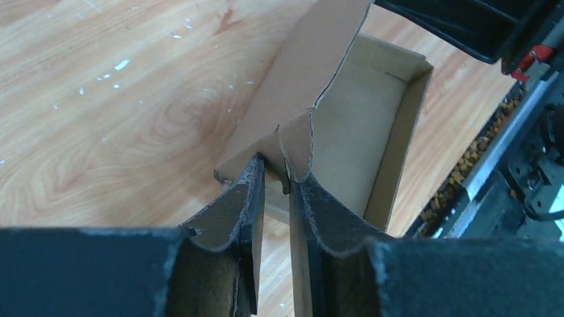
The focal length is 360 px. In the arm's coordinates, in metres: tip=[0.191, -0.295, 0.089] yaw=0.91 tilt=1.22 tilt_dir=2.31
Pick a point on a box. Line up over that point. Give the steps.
Box: at (330, 120)
Spot straight below the gripper: (223, 183)
Gap right in the picture: about 0.074 m
Gap up in the picture: about 0.048 m
Picture right, in the arm's axes = (cos(yaw), sin(yaw)) = (cos(0.91), sin(0.91)) = (0.614, 0.790)
Picture up, in the arm's axes = (-sin(yaw), cos(yaw)) = (-0.790, 0.614)
Move = gap right * picture right + gap up * picture up = 0.074 * (0.614, 0.790) + 0.048 * (-0.790, 0.614) = (0.008, 0.088) m
New position = tip + move = (0.191, -0.295) + (0.008, 0.088) = (0.199, -0.207) m
Length of the move = sqrt(0.008^2 + 0.088^2) = 0.088 m
Lined up before the move (within 0.02 m)? 0.088 >= 0.02, so no
